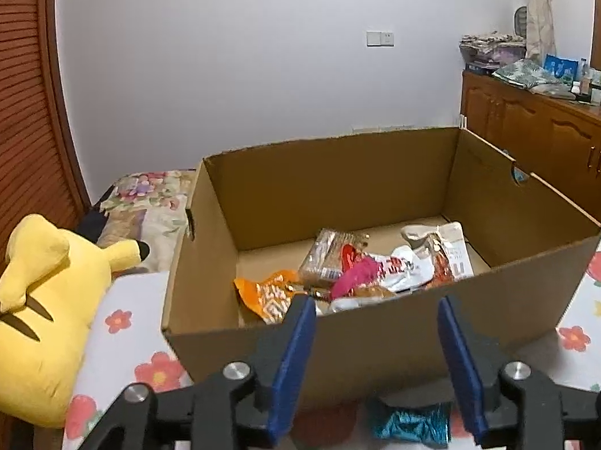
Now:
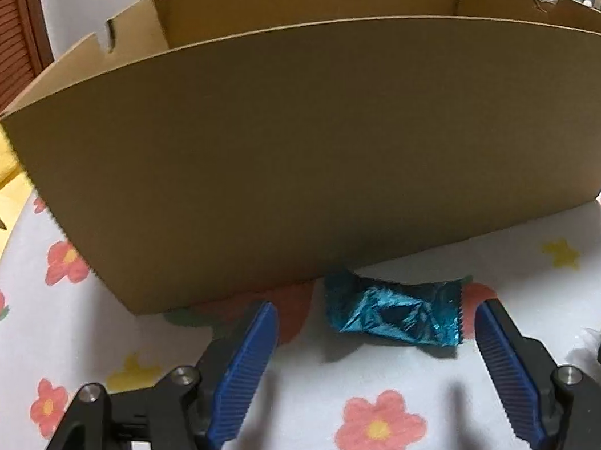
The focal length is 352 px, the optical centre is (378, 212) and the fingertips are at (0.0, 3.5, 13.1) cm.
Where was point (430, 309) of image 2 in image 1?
[430, 423]
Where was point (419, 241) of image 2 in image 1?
[422, 376]
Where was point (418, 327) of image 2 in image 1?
[423, 433]
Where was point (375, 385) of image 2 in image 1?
out of view
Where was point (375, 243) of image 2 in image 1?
[394, 378]
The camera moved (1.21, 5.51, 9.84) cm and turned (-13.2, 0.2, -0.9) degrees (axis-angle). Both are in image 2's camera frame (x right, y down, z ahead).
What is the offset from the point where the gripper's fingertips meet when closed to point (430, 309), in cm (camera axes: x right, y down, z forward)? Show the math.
Match in image 1: (430, 423)
Lens distortion: too large to triangulate
Depth by eye ≈ 14.8 cm
Right of the camera = (x − centre x) × depth ÷ focal length = (430 − 378) × 14.8 ÷ 352 = 2.2 cm
Down from the camera = (y − centre y) × depth ÷ focal length = (309 − 212) × 14.8 ÷ 352 = 4.1 cm
Offset = (right, down, depth) − fingertips = (2.2, 4.1, 14.8) − (0.0, 3.5, 13.1) = (2.2, 0.6, 1.7) cm
Would the fingertips close on that exact spot? maybe
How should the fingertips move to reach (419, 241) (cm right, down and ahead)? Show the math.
Match in image 1: (422, 376)
Lens distortion: too large to triangulate
Depth by eye ≈ 17.4 cm
Right of the camera = (x − centre x) × depth ÷ focal length = (419 − 378) × 17.4 ÷ 352 = 2.0 cm
Down from the camera = (y − centre y) × depth ÷ focal length = (241 − 212) × 17.4 ÷ 352 = 1.4 cm
Offset = (right, down, depth) − fingertips = (2.0, 1.4, 17.4) − (0.0, 3.5, 13.1) = (2.0, -2.1, 4.3) cm
Would the fingertips close on that exact spot? no
